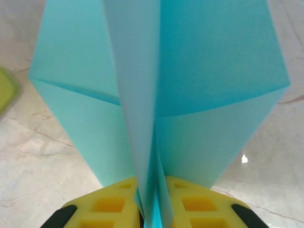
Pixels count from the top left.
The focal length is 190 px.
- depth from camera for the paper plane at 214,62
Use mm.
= 77
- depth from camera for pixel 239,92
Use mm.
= 78
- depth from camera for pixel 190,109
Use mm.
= 84
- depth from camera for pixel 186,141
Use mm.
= 86
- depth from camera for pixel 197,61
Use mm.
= 79
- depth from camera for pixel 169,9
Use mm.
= 76
